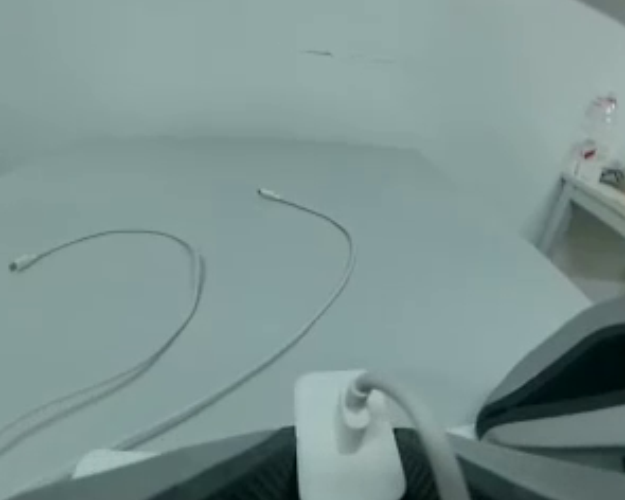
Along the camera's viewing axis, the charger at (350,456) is 8.6 centimeters out.
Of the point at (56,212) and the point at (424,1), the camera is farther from the point at (424,1).
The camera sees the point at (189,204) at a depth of 44.5 centimeters.
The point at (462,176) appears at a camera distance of 98.4 centimeters.
